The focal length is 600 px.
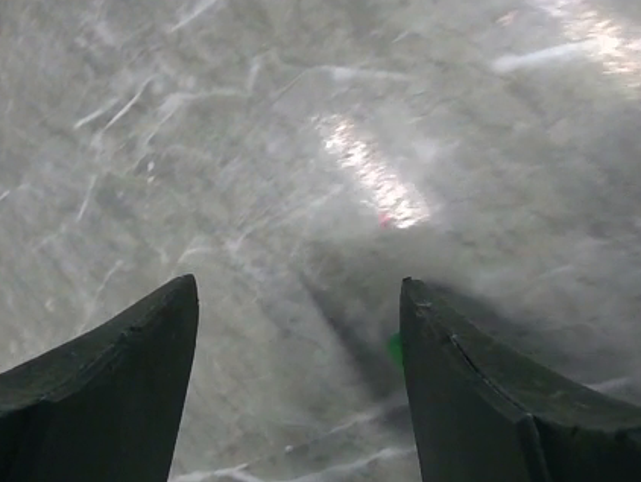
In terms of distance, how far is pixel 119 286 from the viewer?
0.703 feet

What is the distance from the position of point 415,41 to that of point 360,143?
30 millimetres

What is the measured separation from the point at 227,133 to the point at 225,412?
9.1 cm

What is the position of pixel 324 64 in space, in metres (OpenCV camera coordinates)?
(0.001, -0.048, 0.162)

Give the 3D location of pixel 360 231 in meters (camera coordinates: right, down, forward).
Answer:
(0.011, -0.003, 0.164)

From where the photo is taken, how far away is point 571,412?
0.068m

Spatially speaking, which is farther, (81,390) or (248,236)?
(248,236)

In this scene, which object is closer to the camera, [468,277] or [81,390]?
[81,390]

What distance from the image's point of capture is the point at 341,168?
164mm

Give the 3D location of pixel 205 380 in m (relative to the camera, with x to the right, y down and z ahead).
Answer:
(-0.038, 0.046, 0.200)

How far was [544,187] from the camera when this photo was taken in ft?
0.457

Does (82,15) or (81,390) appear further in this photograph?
(82,15)

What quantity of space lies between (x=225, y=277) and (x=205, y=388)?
4.0 cm

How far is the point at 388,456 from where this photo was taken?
0.170 m

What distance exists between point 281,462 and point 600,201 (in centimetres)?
12.2

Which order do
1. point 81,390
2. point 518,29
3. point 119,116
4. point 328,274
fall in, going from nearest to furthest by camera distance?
point 81,390 → point 518,29 → point 328,274 → point 119,116

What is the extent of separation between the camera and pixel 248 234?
0.600ft

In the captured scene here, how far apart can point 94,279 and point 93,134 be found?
0.173ft

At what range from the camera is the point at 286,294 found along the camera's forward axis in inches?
7.06

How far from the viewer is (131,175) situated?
20.4cm

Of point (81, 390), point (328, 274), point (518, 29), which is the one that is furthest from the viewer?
point (328, 274)

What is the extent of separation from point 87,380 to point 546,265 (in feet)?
0.343

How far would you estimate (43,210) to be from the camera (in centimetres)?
23.0
